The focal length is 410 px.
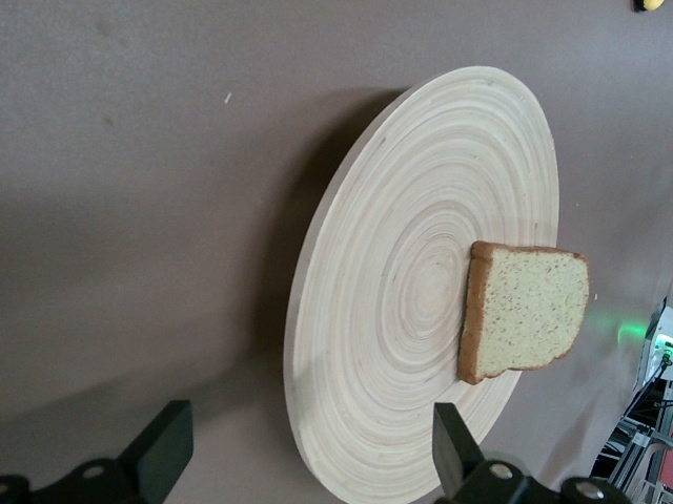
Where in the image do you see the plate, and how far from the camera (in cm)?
[400,316], 27.9 cm

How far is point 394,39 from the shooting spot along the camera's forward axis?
23.7cm

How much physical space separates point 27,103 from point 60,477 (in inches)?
5.59

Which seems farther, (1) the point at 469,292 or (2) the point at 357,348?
(1) the point at 469,292

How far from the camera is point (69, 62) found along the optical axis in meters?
0.14

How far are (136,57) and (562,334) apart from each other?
0.39 metres

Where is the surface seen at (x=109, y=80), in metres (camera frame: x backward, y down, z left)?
(-0.146, -0.064, 0.083)

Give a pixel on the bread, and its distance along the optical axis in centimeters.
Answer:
(526, 309), 34.1 centimeters

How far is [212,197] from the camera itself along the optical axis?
0.596ft

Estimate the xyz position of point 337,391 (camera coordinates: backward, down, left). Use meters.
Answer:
(-0.229, 0.076, 0.002)

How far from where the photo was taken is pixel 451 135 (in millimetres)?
253

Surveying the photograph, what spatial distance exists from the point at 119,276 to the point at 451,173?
0.21 m

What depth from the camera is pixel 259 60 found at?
0.600 ft

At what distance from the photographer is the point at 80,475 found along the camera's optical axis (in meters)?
0.10

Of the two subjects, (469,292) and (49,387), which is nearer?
(49,387)

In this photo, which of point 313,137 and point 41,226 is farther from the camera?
point 313,137

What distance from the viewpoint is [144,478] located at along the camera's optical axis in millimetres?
115

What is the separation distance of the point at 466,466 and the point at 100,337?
0.14m

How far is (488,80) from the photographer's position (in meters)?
0.24
